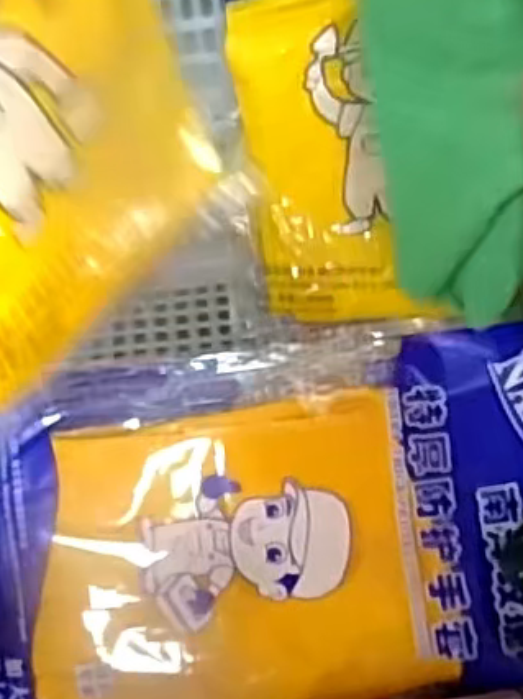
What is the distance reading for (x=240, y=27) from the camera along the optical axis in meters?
0.408

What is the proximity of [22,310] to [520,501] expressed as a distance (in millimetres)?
210

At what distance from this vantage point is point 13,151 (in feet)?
0.856

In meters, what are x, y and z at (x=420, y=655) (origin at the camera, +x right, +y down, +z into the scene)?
(0.061, 0.117, 0.363)

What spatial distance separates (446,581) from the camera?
1.221 ft

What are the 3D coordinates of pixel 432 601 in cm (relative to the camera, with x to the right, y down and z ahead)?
(6.6, 9.8, 37.0)

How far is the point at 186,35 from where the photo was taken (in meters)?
0.402

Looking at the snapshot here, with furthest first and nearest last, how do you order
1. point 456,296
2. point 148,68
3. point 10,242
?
point 456,296 → point 148,68 → point 10,242

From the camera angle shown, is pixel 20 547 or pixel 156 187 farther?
pixel 20 547

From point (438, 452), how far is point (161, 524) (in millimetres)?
111

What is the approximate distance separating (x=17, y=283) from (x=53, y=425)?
10.7 centimetres

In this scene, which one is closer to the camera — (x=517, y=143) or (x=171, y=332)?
(x=517, y=143)

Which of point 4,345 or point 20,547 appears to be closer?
point 4,345

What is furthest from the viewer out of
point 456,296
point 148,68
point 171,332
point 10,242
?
point 171,332

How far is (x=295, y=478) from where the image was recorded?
0.369m

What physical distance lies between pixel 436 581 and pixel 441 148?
16.2 centimetres

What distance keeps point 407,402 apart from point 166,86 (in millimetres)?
151

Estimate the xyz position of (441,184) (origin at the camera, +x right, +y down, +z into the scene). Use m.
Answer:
(0.060, -0.055, 0.334)

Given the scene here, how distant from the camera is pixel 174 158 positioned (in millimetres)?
308

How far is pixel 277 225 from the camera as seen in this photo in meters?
0.433

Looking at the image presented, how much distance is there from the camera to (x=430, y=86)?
0.328m

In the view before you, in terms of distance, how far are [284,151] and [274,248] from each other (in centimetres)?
4.2

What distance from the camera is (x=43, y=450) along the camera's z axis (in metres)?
0.367
